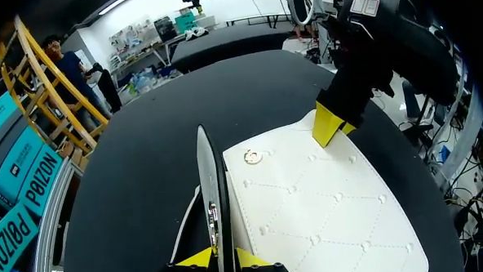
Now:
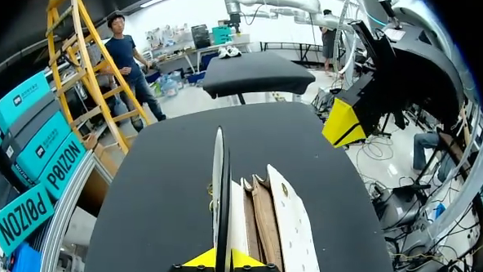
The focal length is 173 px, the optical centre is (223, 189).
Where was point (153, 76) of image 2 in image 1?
[126, 78]
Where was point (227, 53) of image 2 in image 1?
[193, 34]
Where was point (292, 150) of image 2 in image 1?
[284, 85]
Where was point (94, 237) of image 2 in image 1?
[69, 243]
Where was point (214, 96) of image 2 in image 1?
[186, 72]
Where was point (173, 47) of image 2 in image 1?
[139, 46]
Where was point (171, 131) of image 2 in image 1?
[141, 105]
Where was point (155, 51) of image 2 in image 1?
[122, 54]
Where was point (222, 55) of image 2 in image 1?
[188, 36]
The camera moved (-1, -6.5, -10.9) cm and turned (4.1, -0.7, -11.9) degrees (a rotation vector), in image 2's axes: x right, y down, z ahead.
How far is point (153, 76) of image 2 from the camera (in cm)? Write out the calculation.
In image 1: (126, 78)
Lens distortion: too large to triangulate
Depth ≈ 337.2 cm
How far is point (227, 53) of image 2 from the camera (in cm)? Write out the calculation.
In image 1: (193, 34)
Lens distortion: too large to triangulate
Depth ≈ 144.1 cm
